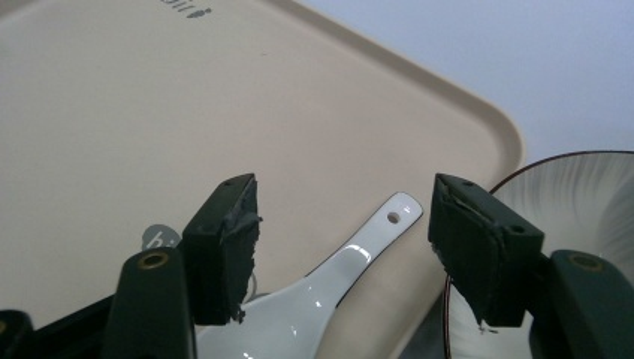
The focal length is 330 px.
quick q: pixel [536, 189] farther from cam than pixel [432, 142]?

No

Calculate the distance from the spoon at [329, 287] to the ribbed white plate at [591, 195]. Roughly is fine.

13 centimeters

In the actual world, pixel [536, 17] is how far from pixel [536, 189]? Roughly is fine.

17 centimeters

